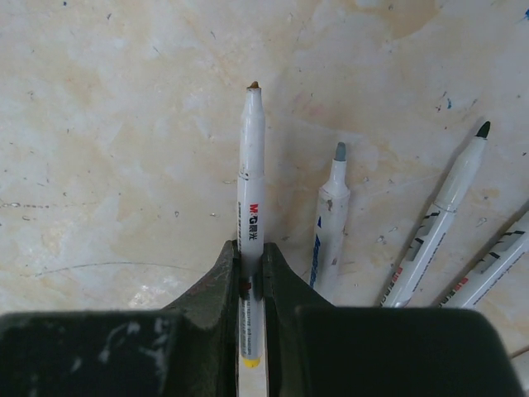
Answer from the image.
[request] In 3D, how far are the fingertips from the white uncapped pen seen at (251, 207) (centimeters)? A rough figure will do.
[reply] 4 cm
